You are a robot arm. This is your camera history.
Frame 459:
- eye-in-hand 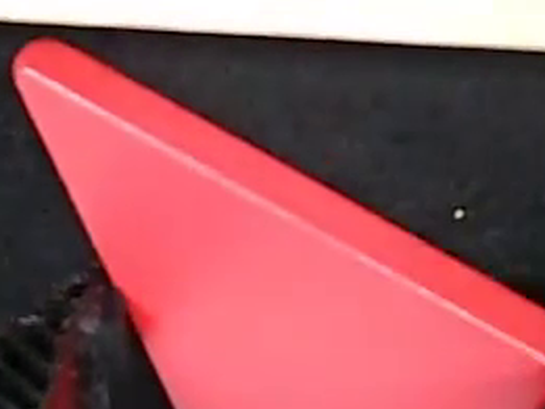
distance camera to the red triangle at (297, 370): 13cm
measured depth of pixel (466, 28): 10cm
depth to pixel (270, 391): 13cm
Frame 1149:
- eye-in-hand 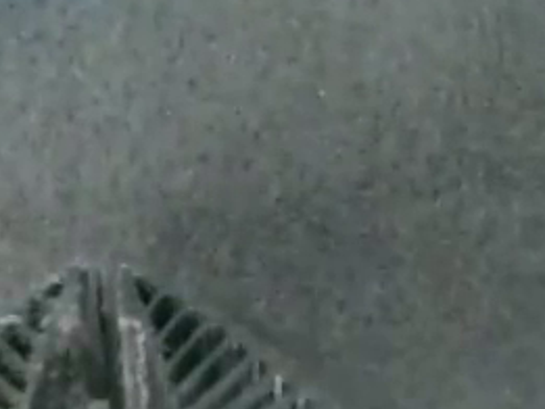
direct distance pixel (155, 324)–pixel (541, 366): 6cm
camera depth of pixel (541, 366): 15cm
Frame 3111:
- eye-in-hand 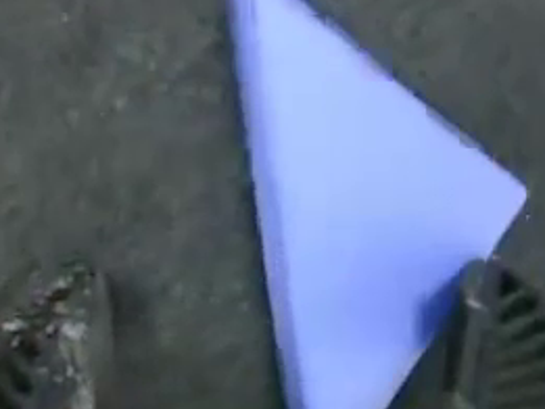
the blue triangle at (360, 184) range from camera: 12cm
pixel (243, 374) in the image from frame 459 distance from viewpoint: 13cm
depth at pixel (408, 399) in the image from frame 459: 12cm
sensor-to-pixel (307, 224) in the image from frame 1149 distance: 14cm
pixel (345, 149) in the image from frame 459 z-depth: 12cm
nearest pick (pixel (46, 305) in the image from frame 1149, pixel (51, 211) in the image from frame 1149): Pixel (46, 305) in the image from frame 1149
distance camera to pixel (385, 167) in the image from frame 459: 12cm
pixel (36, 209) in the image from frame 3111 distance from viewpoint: 11cm
